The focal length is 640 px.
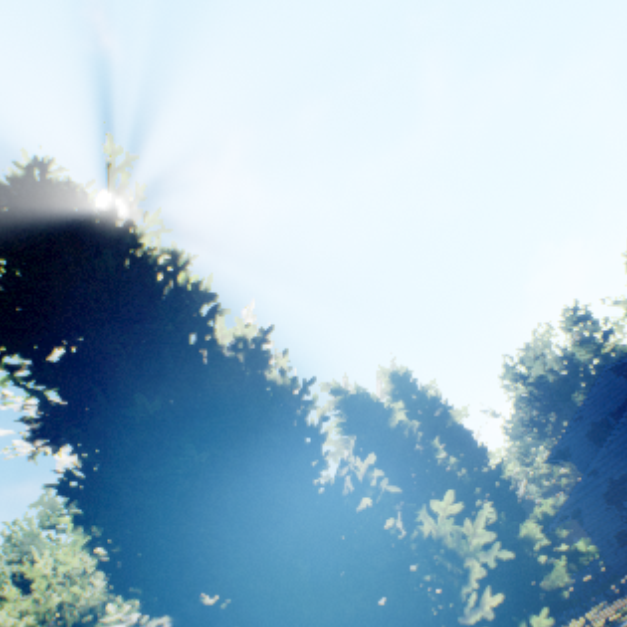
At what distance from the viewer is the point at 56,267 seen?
42.3 feet

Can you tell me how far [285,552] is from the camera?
9.84 meters

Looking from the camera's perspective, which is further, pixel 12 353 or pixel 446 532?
pixel 12 353

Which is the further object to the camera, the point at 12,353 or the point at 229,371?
the point at 12,353

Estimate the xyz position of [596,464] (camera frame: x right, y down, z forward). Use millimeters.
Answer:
(12394, 6676, 26241)

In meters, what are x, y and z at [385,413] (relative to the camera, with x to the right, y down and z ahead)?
(3.57, 5.04, 30.66)

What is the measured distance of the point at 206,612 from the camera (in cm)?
933

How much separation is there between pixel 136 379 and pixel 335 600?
15.4 ft

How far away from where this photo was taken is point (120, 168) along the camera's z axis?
1458 centimetres

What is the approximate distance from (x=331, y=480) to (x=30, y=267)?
6.82 m

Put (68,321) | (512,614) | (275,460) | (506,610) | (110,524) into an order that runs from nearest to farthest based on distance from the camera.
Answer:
1. (110,524)
2. (275,460)
3. (68,321)
4. (512,614)
5. (506,610)

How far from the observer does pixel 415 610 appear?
8.66m

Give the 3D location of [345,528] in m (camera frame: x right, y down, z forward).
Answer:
(0.46, 3.11, 8.74)

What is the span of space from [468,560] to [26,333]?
8.23 metres

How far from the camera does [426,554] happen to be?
897 cm

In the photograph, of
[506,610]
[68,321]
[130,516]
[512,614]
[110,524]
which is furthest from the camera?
[506,610]

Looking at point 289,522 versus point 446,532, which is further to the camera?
point 289,522

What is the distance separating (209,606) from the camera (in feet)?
30.7

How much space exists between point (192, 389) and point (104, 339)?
8.12 ft

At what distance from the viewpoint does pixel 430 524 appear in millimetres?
8828

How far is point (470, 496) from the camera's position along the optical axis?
27.3 meters

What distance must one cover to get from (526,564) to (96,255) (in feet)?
69.1

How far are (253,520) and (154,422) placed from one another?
2.15 meters
